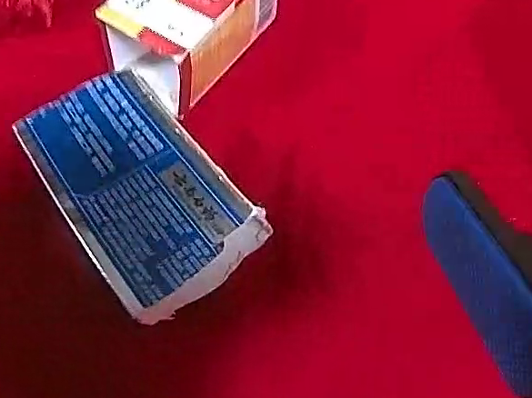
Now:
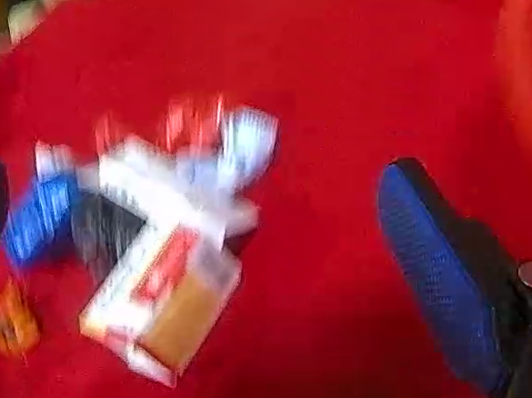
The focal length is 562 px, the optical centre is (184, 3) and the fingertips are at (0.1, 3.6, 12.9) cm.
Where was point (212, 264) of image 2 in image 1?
out of view
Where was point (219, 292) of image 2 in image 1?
[258, 26]
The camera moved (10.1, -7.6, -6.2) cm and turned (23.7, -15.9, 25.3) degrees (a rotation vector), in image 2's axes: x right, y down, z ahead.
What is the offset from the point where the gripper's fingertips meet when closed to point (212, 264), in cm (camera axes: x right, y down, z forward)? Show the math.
In image 1: out of view, so can't triangulate
Depth by eye ≈ 29.8 cm
Right of the camera ≈ 1.6 cm
Down from the camera ≈ 15.0 cm
Offset = (right, down, depth) - fingertips = (1.6, 15.0, 29.8) - (0.1, 3.6, 12.9) = (1.5, 11.4, 16.9) cm
Between the fingers? no
